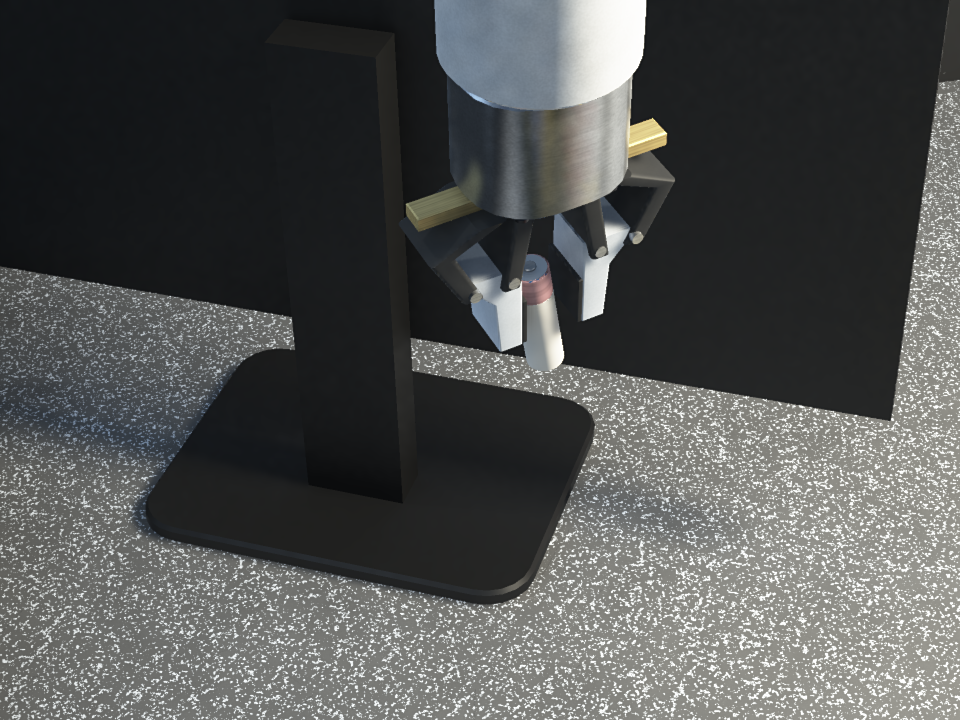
Q1. Point (412, 493) is how far from the camera, in cm? No need to be exact. Reply in plain English.
A1. Point (412, 493) lies at roughly 103 centimeters from the camera.

Q2. The monitor at (317, 190) — depth, in cm? No need to be exact. Reply in plain English.
A2. The depth of the monitor at (317, 190) is 92 centimeters.

Q3. Depth estimate for the battery at (541, 316), please. Use cm. No need to be exact. Reply in plain English.
A3. From the viewpoint of this photo, the battery at (541, 316) is 69 centimeters away.

Q4. What distance is point (189, 274) from the camera at, in cm? No need to be exact. Reply in plain English.
A4. Point (189, 274) appears at a camera distance of 101 centimeters.

Q5. camera to point (21, 209) distance pls
Use cm. No need to be exact. Reply in plain English.
A5. Measured from the camera, point (21, 209) is 102 centimeters away.

Q6. Give the 3D distance separating point (417, 375) and the battery at (541, 316). Use cm. No need to be exact. Reply in plain English.
A6. Point (417, 375) and the battery at (541, 316) are 43 centimeters apart.

Q7. Camera distance of point (930, 360), in cm? No need to be exact. Reply in plain English.
A7. Relative to the camera, point (930, 360) sits at a depth of 114 centimeters.

